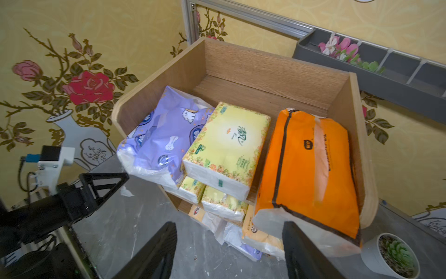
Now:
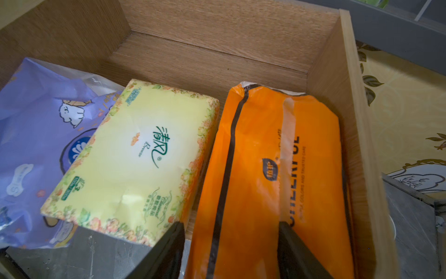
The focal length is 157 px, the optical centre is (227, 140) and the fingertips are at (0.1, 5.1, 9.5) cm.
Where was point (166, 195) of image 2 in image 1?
[247, 159]
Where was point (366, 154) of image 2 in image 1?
[362, 149]
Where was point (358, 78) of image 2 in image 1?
[359, 112]
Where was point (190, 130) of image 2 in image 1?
[256, 131]
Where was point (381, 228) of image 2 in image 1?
[369, 182]
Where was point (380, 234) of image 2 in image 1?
[368, 184]
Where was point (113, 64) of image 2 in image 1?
[196, 93]
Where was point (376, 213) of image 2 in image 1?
[367, 174]
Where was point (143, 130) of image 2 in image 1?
[232, 127]
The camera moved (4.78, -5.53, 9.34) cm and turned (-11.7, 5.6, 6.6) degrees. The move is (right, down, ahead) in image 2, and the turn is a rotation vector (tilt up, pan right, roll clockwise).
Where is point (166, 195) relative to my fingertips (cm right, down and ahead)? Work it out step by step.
Same point in image 1: (247, 159)
Lens distortion: small
Without the rotation = (247, 159) rotated by (11.7, -5.6, -6.6) degrees = (232, 125)
Shift in y = 125 − 195 = -70 px
Pixels from centre = 125 − 140 = -15 px
Depth = (focal length × move down − pixels from centre × move ahead) / shift = (157 × (-5.53) − (-15) × 9.34) / (-70) = (-868.21 − (-140.1)) / (-70) = -728.11 / (-70) = 10.4 cm
Right of the camera ≈ -4.0 cm
Down from the camera ≈ 3.4 cm
Offset = (right, down, depth) − fingertips = (-4.0, 3.4, 10.4) − (0.1, 5.1, 9.5) = (-4.1, -1.7, 0.9) cm
Would closing now pinch that exact spot? maybe
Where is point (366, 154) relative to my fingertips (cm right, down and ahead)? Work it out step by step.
Same point in image 1: (362, 149)
Lens distortion: small
Without the rotation = (362, 149) rotated by (11.7, -5.6, -6.6) degrees = (338, 103)
Shift in y = 103 − 154 = -51 px
Pixels from centre = 103 − 140 = -37 px
Depth = (focal length × move down − pixels from centre × move ahead) / shift = (157 × (-5.53) − (-37) × 9.34) / (-51) = (-868.21 − (-345.58)) / (-51) = -522.63 / (-51) = 10.2 cm
Right of the camera = (x − centre x) × depth / focal length = (366 − 227) × 10.2 / 157 = 9.0 cm
Down from the camera = (y − centre y) × depth / focal length = (154 − 140) × 10.2 / 157 = 0.9 cm
Offset = (right, down, depth) − fingertips = (9.0, 0.9, 10.2) − (0.1, 5.1, 9.5) = (8.9, -4.2, 0.7) cm
Would closing now pinch that exact spot? no
